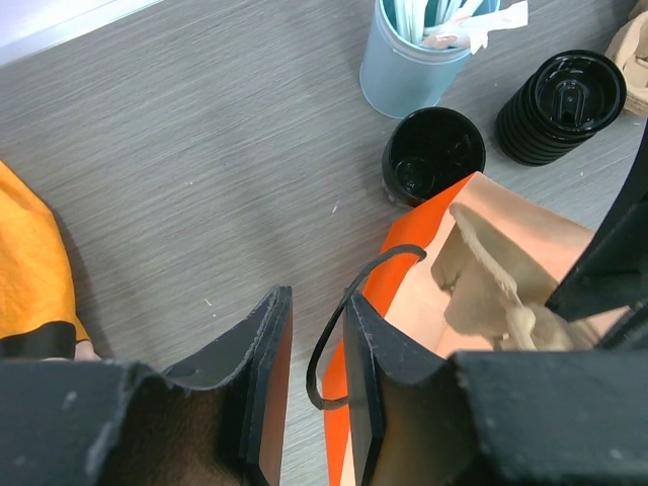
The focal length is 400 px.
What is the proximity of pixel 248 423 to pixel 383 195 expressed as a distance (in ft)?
1.440

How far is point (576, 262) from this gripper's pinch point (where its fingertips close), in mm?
126

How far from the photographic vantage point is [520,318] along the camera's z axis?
6.26 inches

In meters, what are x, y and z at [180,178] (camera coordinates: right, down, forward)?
(-0.175, -0.081, 0.481)

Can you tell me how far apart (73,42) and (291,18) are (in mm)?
273

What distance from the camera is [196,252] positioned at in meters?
0.477

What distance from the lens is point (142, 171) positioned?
481mm

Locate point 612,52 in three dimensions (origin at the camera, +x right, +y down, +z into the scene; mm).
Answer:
(321, -216, 439)

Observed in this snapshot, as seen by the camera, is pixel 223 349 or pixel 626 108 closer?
pixel 223 349

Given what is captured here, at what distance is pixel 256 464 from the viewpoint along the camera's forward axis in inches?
2.80

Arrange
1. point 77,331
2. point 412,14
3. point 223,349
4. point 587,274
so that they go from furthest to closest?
point 77,331, point 412,14, point 587,274, point 223,349

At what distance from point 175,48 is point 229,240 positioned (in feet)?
0.820

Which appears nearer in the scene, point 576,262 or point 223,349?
point 223,349

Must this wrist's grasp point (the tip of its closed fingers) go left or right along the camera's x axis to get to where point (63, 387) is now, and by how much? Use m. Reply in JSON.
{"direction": "left", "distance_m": 0.018}

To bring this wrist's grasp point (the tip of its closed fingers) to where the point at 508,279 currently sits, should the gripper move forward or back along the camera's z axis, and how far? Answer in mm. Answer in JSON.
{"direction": "forward", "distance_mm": 22}

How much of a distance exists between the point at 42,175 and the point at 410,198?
440 mm

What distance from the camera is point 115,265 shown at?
0.475 m

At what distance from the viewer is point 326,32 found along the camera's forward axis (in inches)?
19.39

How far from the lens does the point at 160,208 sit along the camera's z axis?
1.573 feet

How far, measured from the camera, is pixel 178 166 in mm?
482

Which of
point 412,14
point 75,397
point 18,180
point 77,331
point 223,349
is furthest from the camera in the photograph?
point 18,180

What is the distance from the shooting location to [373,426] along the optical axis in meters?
0.066

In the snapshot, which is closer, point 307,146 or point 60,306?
point 60,306

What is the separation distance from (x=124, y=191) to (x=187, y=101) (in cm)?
13.5

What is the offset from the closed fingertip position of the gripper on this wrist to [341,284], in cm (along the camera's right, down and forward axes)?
(2.3, 2.8, 32.8)

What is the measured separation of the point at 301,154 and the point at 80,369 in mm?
467

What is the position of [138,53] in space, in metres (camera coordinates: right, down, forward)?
(-0.232, -0.239, 0.489)
